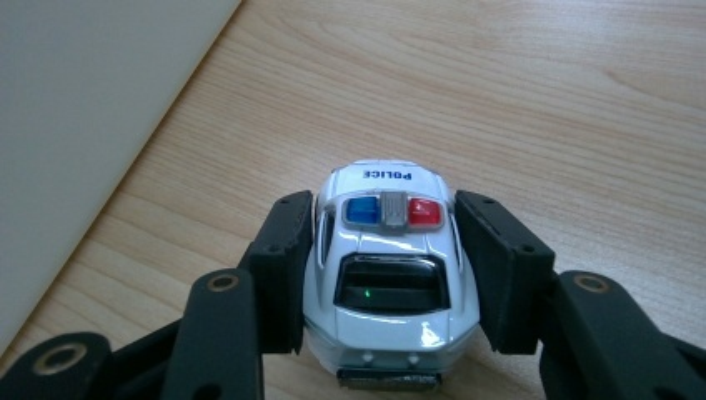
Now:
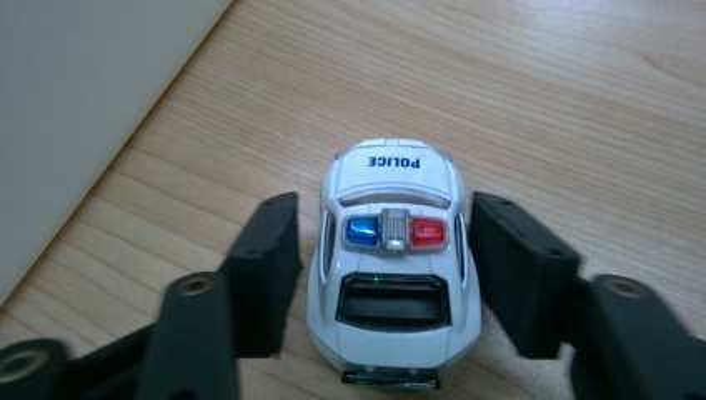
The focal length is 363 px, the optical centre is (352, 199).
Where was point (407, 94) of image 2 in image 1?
[373, 125]
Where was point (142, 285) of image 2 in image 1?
[131, 322]
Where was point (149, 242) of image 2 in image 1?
[137, 280]
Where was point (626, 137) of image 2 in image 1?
[588, 155]
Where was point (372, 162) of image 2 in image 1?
moved
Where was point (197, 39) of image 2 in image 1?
[178, 85]
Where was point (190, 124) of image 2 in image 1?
[174, 166]
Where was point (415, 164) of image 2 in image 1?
moved
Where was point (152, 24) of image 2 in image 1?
[131, 80]
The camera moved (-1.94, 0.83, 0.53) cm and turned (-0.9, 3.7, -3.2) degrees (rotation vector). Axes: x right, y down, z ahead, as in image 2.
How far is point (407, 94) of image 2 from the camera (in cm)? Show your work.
Same point in image 1: (373, 125)
Lens distortion: small
Without the rotation = (373, 125) rotated by (0.9, -3.7, 3.2) degrees = (354, 120)
Disparity in x = 354 − 407 = -53 px
Pixels from centre = 354 − 352 = 2 px
Depth = (focal length × move right − pixels from centre × move ahead) ÷ disparity = (363 × (-1.94) − 2 × 0.53) ÷ (-53) = (-704.22 − 1.06) ÷ (-53) = -705.28 ÷ (-53) = 13.3 cm
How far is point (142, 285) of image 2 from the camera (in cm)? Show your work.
Same point in image 1: (131, 322)
Lens distortion: small
Without the rotation = (131, 322) rotated by (0.9, -3.7, 3.2) degrees = (92, 307)
Disparity in x = 92 − 142 = -50 px
Pixels from centre = 92 − 352 = -260 px
Depth = (focal length × move right − pixels from centre × move ahead) ÷ disparity = (363 × (-1.94) − (-260) × 0.53) ÷ (-50) = (-704.22 − (-137.8)) ÷ (-50) = -566.42 ÷ (-50) = 11.3 cm
